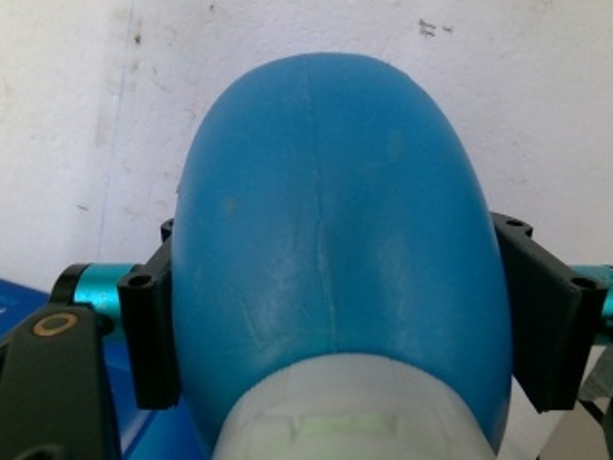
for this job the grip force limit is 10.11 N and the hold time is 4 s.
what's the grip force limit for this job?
10.11 N
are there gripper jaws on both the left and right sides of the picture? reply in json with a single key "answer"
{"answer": "yes"}
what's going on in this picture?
a smooth, rounded blue object with a whitish translucent part at its near end sits between two black gripper jaws, over a scuffed white surface.
Between the spot at (x=221, y=253) and the spot at (x=205, y=54), how far is it? Report lengths in cm. Answer in a sentence.
The spot at (x=205, y=54) and the spot at (x=221, y=253) are 16.0 cm apart.
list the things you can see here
a rounded blue object with a whitish end, black gripper jaws, shiny teal metal parts, a scuffed white surface and something bright blue at the lower left.
